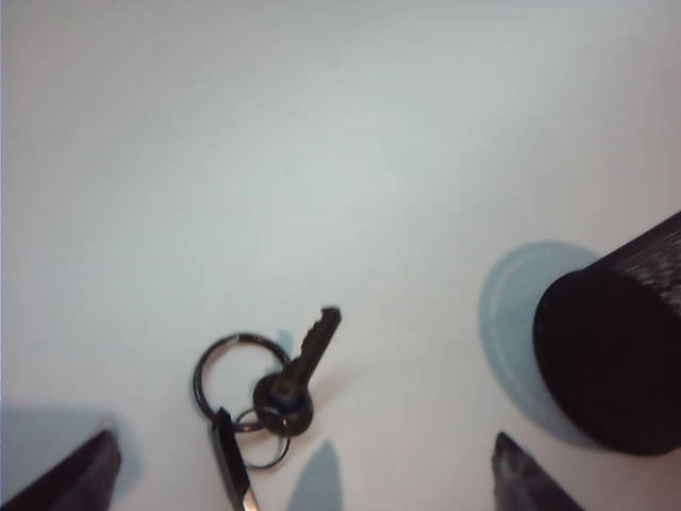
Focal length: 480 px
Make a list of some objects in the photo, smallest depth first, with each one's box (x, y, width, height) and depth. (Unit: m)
1. key ring with key: [193, 307, 147, 204], 0.161 m
2. black cylindrical container: [534, 212, 147, 243], 0.205 m

